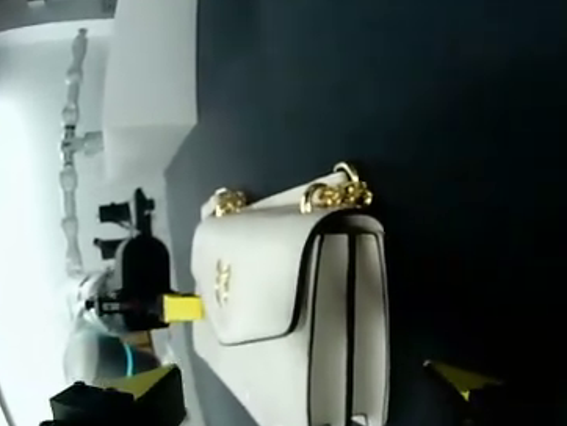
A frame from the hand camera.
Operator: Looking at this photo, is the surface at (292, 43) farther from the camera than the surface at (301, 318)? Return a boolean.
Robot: true
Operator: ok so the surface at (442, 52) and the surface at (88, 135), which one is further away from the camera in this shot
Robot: In terms of distance to the camera, between the surface at (442, 52) and the surface at (88, 135) the larger belongs to the surface at (88, 135).
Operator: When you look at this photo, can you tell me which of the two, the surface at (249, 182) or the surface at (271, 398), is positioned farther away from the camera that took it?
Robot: Out of the surface at (249, 182) and the surface at (271, 398), the one further from the camera is the surface at (249, 182).
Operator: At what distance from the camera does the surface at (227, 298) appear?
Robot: The picture puts the surface at (227, 298) at a depth of 20.6 centimetres.
